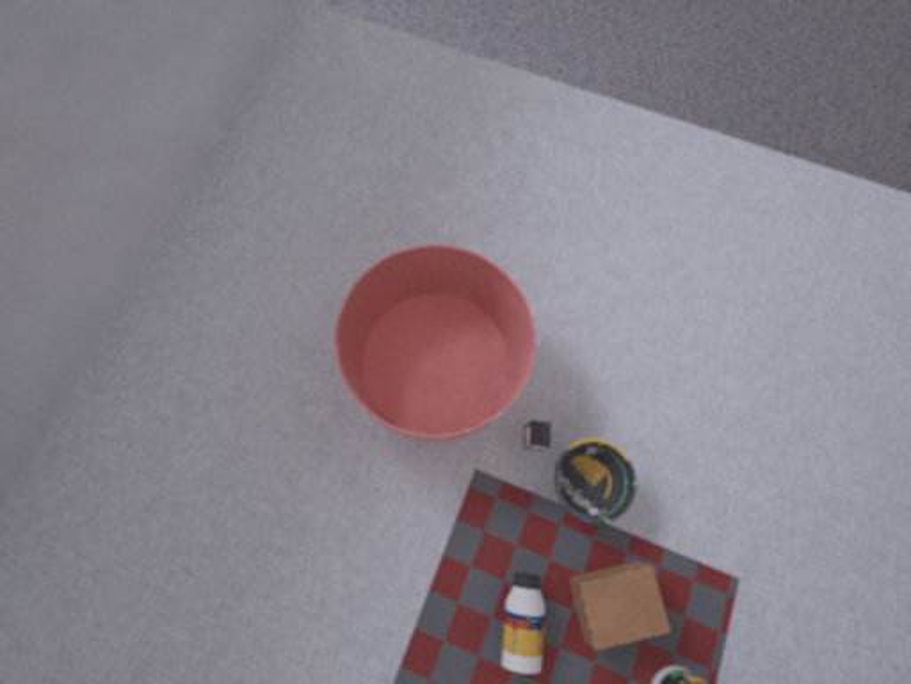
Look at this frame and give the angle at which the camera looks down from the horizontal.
74 deg

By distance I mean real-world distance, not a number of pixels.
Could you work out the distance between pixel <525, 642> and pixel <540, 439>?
21.7 centimetres

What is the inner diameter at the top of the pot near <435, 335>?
21.5 centimetres

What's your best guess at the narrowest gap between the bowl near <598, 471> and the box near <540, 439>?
1.6 centimetres

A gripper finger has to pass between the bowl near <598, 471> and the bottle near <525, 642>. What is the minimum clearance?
8.0 centimetres

